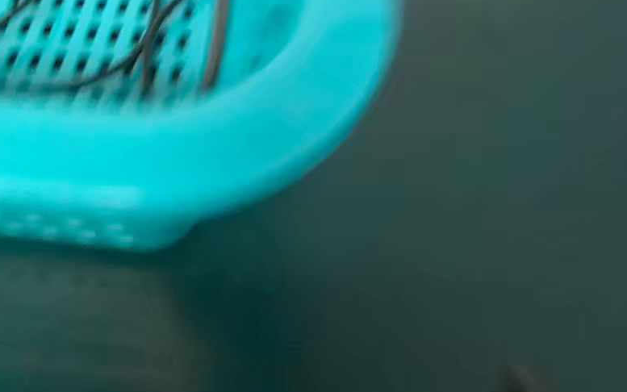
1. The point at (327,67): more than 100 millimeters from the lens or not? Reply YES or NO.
NO
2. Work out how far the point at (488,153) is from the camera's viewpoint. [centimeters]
It's roughly 20.0 centimeters from the lens.
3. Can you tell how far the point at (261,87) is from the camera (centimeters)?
Around 7.1 centimeters.
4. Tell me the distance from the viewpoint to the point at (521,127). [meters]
Maybe 0.208 meters.
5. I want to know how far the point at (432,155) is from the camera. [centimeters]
Depth: 19.6 centimeters.
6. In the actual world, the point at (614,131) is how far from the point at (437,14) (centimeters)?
Roughly 7.3 centimeters.
